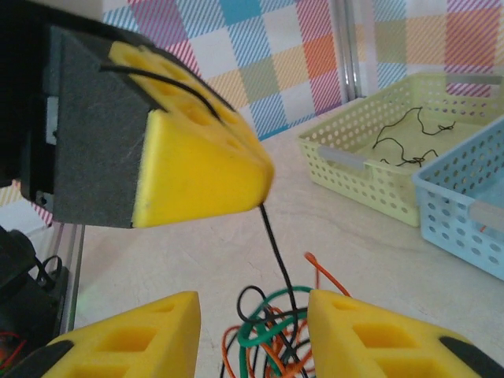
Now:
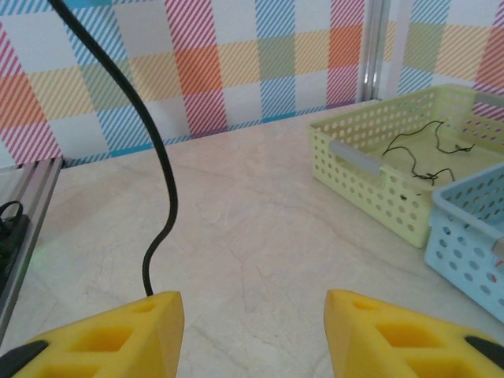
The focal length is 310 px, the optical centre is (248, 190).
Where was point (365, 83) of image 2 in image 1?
[347, 84]
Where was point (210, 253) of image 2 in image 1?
[231, 268]
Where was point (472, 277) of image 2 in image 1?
[463, 242]
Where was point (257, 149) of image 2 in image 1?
hidden
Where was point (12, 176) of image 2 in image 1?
[46, 235]
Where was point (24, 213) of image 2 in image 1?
[63, 265]
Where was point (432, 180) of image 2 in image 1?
[419, 163]
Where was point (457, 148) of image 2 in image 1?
[440, 128]
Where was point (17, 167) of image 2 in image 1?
[47, 226]
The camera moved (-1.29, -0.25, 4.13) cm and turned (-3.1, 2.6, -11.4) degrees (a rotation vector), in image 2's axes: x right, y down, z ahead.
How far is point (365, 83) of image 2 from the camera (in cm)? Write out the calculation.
In image 1: (347, 84)
Lens distortion: small
With the camera's turn undone = (347, 84) rotated by (3.1, -2.6, 11.4) degrees = (354, 87)
Shift in x = 354 - 365 = -11 px
Pixels from centre = 354 - 248 = 106 px
Depth = (focal length * move right - pixels from centre * move ahead) / shift = (310 * (-1.29) - 106 * 4.13) / (-11) = (-399.9 - 437.78) / (-11) = -837.68 / (-11) = 76.2 cm
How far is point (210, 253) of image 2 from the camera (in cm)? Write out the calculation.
In image 1: (231, 268)
Lens distortion: small
With the camera's turn undone = (231, 268) rotated by (3.1, -2.6, 11.4) degrees = (204, 245)
Shift in y = 245 - 253 = -8 px, too small to triangulate
Estimated depth ≈ 35.2 cm
